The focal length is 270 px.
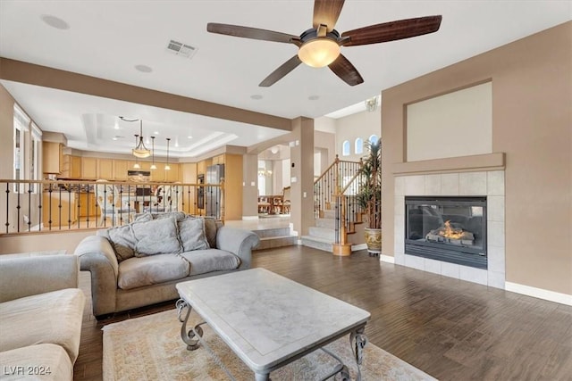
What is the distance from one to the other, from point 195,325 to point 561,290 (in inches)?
152

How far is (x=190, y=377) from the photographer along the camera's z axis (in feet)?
5.60

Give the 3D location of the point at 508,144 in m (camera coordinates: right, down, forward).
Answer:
(2.80, -0.57, 3.33)

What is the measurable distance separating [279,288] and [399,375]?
0.95 meters

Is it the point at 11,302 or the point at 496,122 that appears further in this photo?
the point at 496,122

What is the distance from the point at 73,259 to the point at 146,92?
3390 mm

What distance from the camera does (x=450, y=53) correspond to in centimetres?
351

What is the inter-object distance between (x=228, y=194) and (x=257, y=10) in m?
6.75

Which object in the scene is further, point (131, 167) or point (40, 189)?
point (131, 167)

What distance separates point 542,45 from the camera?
3068 mm

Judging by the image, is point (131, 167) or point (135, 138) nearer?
point (135, 138)

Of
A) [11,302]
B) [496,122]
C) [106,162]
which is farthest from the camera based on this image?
[106,162]

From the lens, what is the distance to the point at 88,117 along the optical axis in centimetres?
602

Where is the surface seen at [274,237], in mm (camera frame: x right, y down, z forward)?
(-259, 1097, 6145)

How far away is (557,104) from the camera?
296 centimetres

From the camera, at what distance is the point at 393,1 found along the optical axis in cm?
256

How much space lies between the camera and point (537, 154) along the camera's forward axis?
310 centimetres

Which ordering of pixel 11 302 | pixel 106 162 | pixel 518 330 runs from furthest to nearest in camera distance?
pixel 106 162 → pixel 518 330 → pixel 11 302

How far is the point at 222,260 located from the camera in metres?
3.12

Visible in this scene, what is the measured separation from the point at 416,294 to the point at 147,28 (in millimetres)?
4317

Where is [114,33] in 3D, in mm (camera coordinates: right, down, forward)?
(-1941, -1784, 3010)

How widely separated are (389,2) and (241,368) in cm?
340

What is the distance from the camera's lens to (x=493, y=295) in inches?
123
